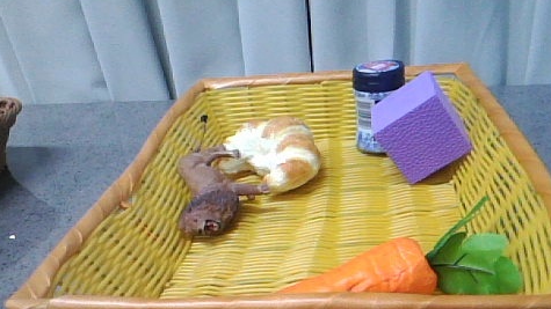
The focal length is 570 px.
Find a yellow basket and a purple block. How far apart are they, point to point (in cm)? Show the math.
Yellow basket: pixel (209, 307), depth ~ 27.0 cm
Purple block: pixel (418, 125), depth ~ 46.0 cm
Offset across the image ~ 18.6 cm
Depth offset = 46.0 - 27.0 = 19.0 cm
Total distance = sqrt(offset across the image**2 + depth offset**2) = sqrt(18.6**2 + 19.0**2) = 26.6 cm
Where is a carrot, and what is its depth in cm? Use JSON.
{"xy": [394, 266], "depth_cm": 32.5}
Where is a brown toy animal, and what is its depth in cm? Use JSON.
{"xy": [211, 211], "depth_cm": 43.9}
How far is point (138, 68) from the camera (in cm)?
75.2
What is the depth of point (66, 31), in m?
0.739
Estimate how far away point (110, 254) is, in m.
0.367
